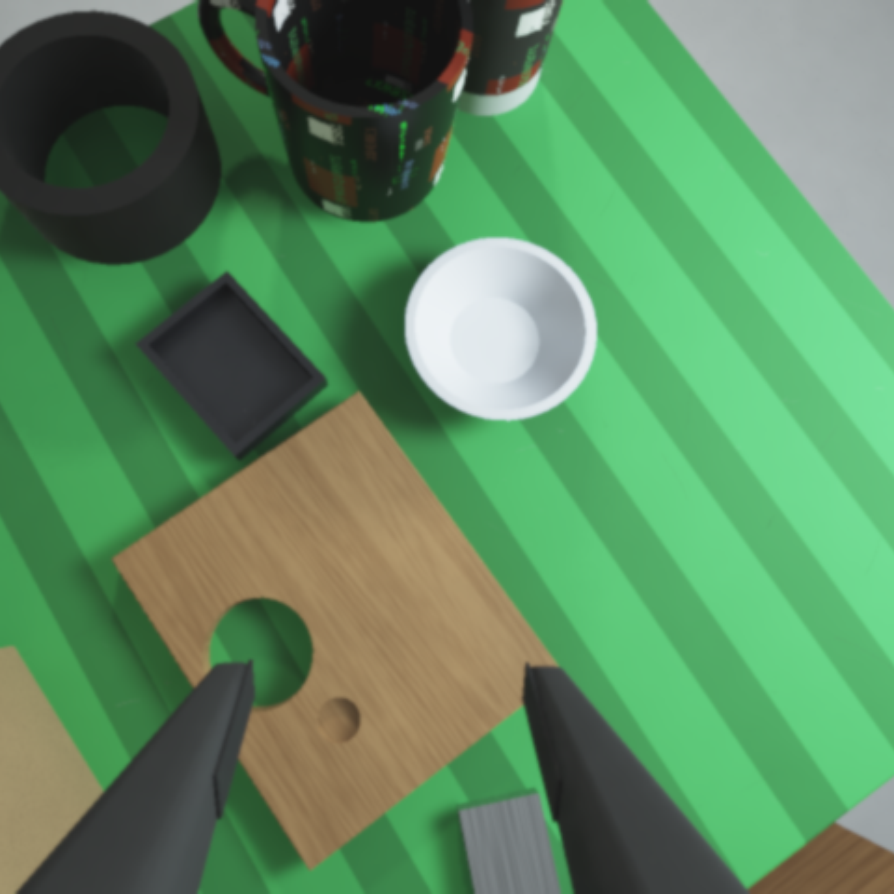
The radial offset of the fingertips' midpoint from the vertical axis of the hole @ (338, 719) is 4.3 centimetres.
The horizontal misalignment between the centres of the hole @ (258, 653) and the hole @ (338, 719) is 4.4 centimetres.
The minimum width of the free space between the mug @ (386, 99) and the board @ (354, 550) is 9.1 centimetres.
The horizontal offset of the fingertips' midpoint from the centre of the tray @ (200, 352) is 13.8 centimetres.
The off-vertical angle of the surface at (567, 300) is 43 deg.
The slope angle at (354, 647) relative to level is 0 deg.
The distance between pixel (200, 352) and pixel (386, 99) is 16.2 centimetres.
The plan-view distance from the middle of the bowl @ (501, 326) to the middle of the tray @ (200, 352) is 12.5 centimetres.
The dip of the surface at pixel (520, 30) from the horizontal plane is 90 deg.
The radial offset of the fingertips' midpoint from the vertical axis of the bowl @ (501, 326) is 14.4 centimetres.
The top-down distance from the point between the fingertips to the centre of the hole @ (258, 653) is 5.4 centimetres.
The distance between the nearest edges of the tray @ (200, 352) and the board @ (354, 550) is 0.7 centimetres.
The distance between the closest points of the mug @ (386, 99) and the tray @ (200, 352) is 5.7 centimetres.
